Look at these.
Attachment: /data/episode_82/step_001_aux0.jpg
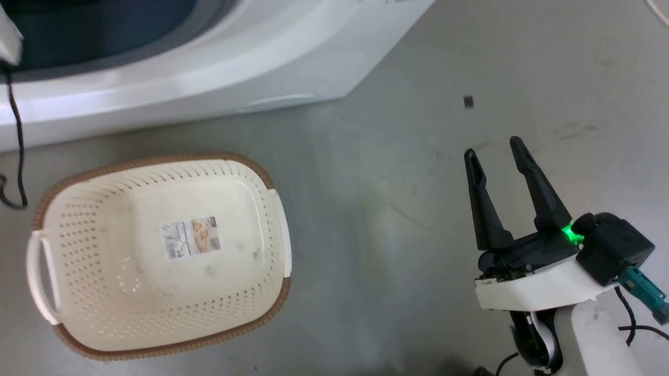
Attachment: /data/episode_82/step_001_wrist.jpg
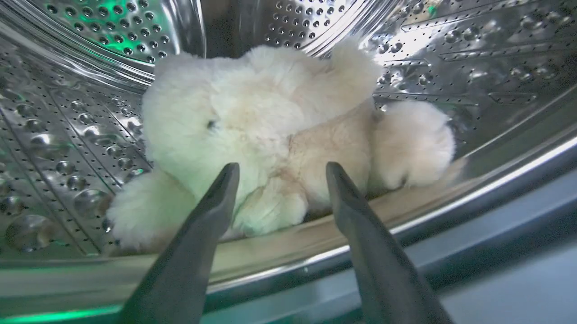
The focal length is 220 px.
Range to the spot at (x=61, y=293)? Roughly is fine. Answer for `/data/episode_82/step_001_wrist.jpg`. Approximately 8cm.
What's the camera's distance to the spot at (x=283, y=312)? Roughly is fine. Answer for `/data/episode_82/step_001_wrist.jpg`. The spot at (x=283, y=312) sits about 10cm away.
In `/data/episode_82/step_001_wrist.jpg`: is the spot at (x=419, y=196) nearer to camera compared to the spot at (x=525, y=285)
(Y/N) N.
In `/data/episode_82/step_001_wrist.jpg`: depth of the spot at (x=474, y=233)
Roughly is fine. Close to 11cm.
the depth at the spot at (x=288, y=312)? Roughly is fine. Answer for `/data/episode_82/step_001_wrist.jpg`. Close to 10cm.
